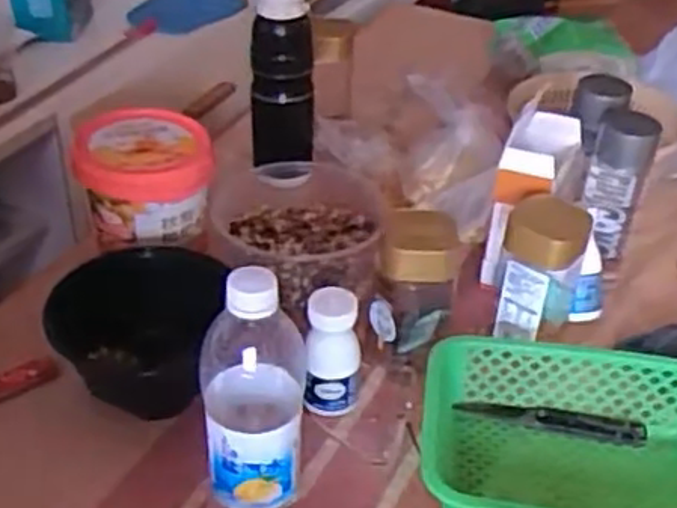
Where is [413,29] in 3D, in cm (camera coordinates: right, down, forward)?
(11.6, -34.6, 140.3)

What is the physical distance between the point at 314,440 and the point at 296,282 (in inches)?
6.31

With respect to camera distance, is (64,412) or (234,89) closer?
(64,412)

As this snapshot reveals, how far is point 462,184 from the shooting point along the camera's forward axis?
948 millimetres

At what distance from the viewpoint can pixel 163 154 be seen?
2.817 feet

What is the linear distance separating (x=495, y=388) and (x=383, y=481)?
0.452ft

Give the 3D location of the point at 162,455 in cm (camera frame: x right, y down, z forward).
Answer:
(-14.1, 16.1, 71.4)

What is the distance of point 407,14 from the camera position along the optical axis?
1443mm

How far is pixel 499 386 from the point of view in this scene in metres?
0.768

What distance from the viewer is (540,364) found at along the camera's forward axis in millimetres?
758

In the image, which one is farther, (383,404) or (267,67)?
(267,67)

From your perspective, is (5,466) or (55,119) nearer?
(5,466)

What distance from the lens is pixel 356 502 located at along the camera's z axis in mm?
685

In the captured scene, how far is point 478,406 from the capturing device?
771 mm

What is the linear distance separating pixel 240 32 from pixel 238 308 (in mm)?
749

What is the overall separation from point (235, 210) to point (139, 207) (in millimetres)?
100

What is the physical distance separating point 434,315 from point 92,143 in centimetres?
36.5

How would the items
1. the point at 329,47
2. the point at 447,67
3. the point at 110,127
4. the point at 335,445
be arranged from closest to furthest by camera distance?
1. the point at 335,445
2. the point at 110,127
3. the point at 329,47
4. the point at 447,67

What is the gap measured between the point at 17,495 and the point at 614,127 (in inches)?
23.77

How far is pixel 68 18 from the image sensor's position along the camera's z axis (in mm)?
1086

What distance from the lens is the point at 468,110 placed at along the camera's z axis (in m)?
0.989

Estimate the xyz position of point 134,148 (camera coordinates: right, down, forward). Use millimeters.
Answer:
(-195, -101, 864)

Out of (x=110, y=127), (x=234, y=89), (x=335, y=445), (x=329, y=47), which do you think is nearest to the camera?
(x=335, y=445)
